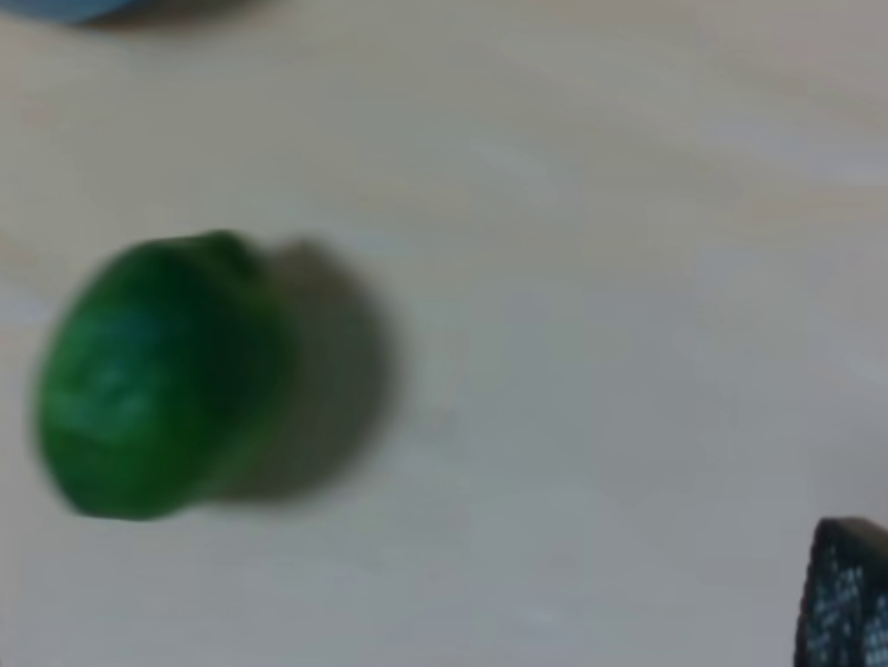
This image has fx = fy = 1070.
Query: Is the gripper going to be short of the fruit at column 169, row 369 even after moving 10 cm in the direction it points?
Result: Yep
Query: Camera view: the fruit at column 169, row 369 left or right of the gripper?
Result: Left
